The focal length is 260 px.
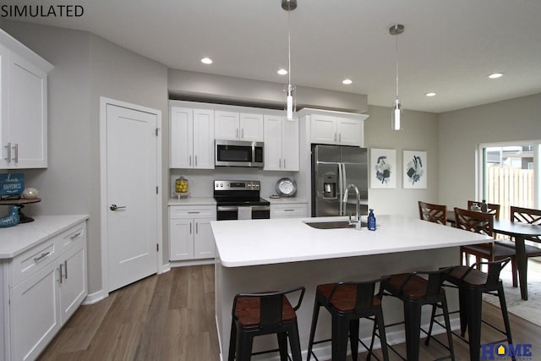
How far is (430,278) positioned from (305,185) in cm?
255

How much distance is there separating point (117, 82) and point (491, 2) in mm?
3498

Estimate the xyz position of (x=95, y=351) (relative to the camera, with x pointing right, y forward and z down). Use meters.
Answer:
(-1.28, 1.90, 1.25)

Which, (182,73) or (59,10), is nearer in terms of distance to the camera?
(59,10)

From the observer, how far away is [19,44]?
195 cm

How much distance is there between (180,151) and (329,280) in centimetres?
277

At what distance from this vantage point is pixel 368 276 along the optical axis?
1896mm

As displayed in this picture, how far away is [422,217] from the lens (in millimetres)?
3910

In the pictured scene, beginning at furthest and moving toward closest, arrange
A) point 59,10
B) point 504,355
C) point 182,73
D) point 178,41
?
point 182,73 → point 178,41 → point 59,10 → point 504,355

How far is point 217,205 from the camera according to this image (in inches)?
141

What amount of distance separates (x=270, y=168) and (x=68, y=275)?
9.07 ft

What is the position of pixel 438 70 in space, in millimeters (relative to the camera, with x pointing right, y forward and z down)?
(2226, 3441, -1458)

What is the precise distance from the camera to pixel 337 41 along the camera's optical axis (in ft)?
8.94

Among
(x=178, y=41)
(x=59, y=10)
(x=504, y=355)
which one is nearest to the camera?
(x=504, y=355)

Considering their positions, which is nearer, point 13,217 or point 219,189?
point 13,217

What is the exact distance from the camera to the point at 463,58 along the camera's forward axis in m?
3.09

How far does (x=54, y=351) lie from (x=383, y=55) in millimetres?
4119

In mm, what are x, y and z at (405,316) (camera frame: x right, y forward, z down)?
(838, 1612, 846)

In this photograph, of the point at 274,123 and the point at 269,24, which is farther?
the point at 274,123

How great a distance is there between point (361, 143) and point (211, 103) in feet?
8.28

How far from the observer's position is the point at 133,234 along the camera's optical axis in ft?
9.78

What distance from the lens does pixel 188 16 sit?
231 centimetres

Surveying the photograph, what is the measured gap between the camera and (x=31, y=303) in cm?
166
